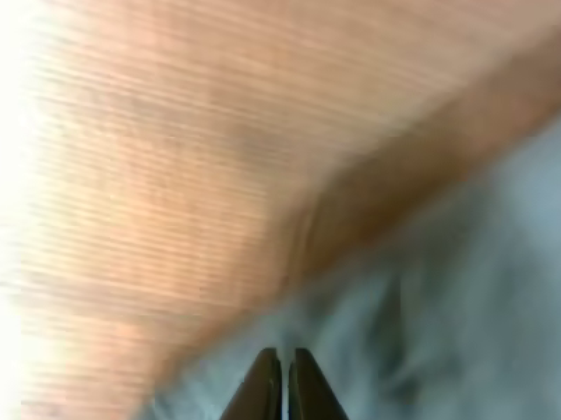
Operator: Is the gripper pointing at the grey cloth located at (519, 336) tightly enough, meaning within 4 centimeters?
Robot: Nope.
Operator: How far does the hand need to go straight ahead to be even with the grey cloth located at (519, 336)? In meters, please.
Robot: 0.063
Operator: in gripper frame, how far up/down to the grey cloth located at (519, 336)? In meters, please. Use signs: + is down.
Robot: 0.047
